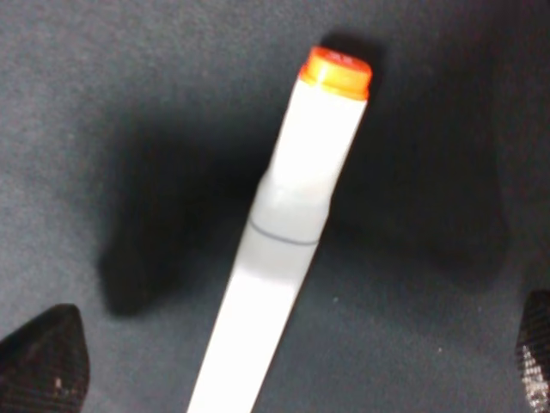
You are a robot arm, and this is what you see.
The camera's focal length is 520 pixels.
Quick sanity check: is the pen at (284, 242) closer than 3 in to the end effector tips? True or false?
True.
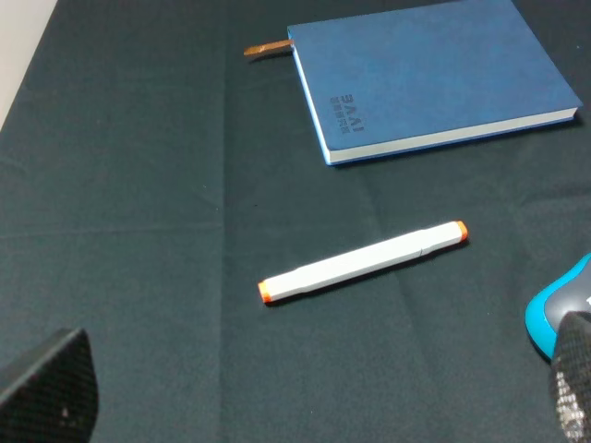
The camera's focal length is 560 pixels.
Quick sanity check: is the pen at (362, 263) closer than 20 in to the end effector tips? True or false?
True.
